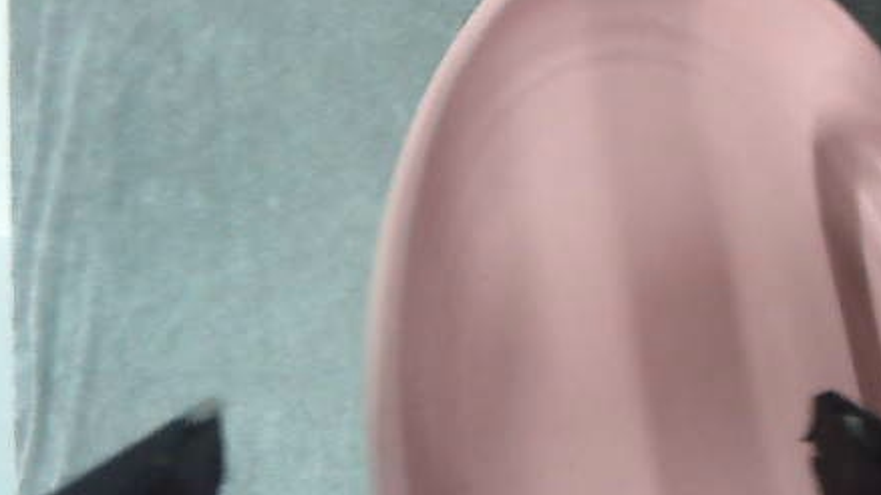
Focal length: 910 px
Query: Measure the gap from the fingertips to the pink plate at pixel (666, 328). Report lengths in cm.
Result: around 8.1 cm
